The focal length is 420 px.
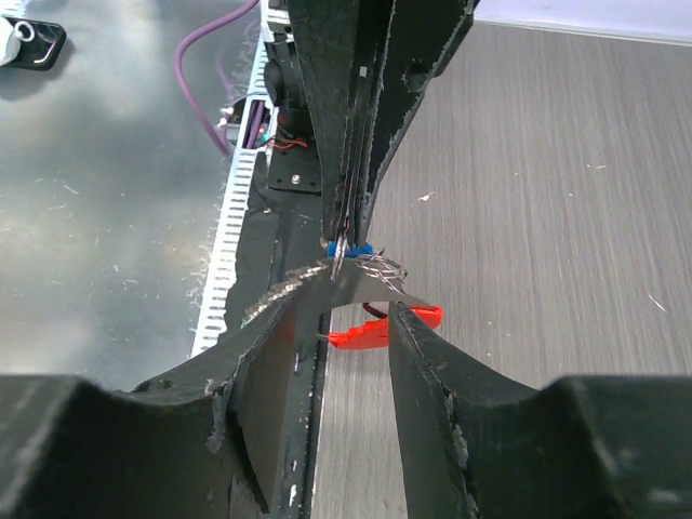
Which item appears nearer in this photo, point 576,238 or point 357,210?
point 357,210

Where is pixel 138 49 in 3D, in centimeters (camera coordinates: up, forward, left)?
(29.3, 58.4, 29.1)

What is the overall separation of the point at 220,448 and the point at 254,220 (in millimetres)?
443

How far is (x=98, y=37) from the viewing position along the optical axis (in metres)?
0.59

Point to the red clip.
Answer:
(381, 328)

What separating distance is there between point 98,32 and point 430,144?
1.615 feet

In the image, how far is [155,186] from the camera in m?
0.50

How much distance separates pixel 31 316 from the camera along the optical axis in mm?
439

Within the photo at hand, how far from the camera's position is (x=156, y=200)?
497mm

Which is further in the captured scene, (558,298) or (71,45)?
(71,45)

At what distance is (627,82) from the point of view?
23.88 inches

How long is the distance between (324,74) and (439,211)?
398 mm

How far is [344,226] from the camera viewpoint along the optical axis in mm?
174

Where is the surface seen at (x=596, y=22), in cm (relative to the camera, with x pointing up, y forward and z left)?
(38.3, 67.8, -40.3)

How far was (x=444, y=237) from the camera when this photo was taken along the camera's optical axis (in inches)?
19.62

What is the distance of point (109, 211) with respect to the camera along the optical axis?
489mm

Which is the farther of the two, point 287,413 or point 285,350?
point 287,413

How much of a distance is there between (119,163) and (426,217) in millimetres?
379
